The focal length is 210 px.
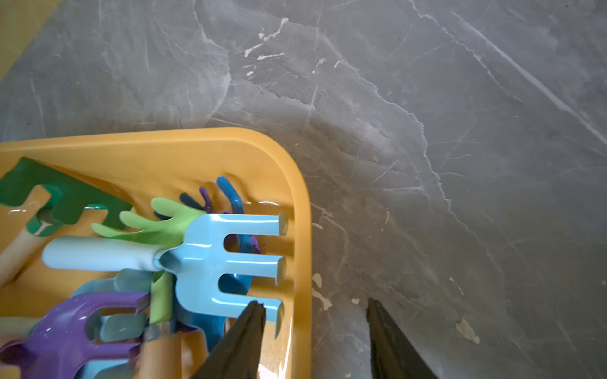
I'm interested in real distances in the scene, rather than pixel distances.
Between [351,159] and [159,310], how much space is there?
0.168 meters

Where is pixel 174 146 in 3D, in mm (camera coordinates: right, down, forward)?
(-82, -25, 131)

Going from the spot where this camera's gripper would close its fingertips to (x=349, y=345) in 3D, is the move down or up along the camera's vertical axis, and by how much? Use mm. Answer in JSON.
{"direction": "down", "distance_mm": 47}

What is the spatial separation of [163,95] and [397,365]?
29.5cm

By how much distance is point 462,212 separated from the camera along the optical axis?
0.153 metres

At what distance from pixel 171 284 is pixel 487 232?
0.711 ft

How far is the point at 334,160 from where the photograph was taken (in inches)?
7.09

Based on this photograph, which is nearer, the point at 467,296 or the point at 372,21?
the point at 467,296

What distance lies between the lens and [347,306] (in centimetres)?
15.1

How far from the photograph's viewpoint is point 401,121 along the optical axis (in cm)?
17.8

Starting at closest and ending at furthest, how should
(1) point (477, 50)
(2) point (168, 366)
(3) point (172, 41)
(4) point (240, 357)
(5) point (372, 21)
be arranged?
(4) point (240, 357), (2) point (168, 366), (1) point (477, 50), (5) point (372, 21), (3) point (172, 41)

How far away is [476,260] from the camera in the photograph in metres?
0.144

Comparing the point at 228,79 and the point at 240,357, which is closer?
the point at 240,357

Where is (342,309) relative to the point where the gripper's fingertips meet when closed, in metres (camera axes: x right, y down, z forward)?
(0.023, 0.028, 0.055)

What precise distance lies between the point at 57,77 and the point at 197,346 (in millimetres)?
374

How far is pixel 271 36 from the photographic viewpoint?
0.230m

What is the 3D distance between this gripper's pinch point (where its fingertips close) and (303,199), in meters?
0.048

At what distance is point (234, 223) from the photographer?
135 mm

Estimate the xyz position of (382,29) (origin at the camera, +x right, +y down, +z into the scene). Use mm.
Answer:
(72, -145, 206)

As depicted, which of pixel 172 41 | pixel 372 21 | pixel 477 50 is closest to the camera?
pixel 477 50

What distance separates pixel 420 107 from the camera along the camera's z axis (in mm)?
178

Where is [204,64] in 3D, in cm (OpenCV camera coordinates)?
(-11.6, -13.1, 23.7)

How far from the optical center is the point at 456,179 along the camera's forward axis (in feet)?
0.522

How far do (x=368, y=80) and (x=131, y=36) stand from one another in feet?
1.006

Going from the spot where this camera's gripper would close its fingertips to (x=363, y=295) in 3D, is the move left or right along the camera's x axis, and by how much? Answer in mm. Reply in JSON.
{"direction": "right", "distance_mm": 39}

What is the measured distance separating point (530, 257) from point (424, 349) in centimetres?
8.9
